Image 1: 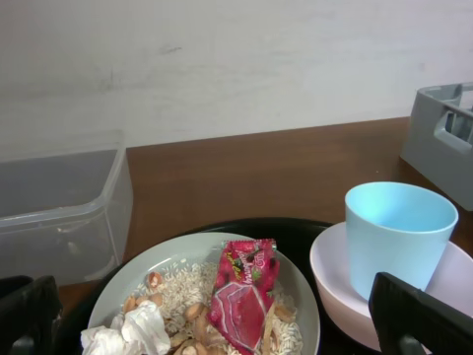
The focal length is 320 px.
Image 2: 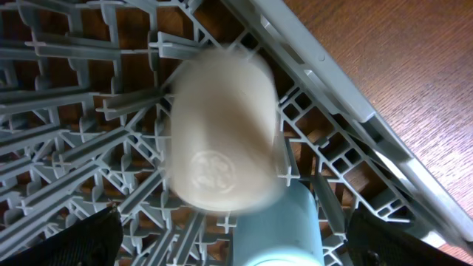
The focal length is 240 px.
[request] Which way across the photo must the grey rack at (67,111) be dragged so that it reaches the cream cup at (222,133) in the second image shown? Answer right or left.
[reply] right
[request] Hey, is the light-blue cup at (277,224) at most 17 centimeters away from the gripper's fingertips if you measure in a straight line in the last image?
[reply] yes
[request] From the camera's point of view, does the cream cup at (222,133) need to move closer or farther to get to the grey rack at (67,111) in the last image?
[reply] farther
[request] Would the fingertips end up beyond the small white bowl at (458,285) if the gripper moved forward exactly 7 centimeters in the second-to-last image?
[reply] no
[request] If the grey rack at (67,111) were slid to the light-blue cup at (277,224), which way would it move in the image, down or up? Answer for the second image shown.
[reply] down
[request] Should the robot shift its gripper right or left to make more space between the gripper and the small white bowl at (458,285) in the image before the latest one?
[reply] left
